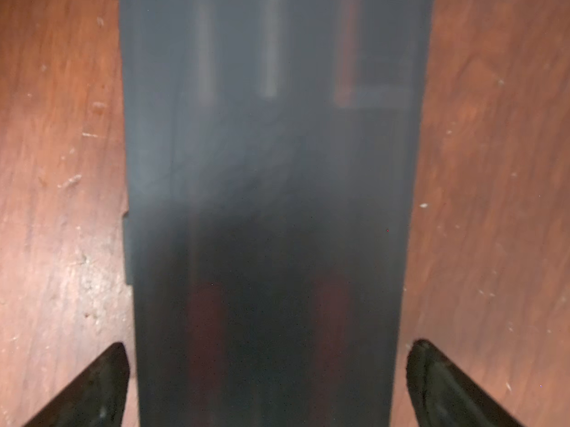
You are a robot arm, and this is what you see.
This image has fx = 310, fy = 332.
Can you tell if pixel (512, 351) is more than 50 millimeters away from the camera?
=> yes
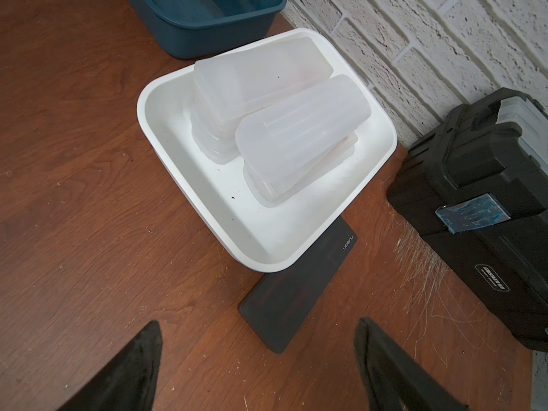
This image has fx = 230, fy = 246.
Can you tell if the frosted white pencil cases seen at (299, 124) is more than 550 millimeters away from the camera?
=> no
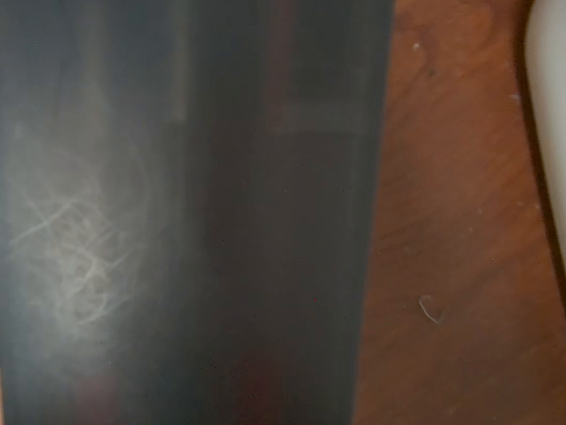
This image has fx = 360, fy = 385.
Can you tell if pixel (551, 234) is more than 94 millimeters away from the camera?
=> yes
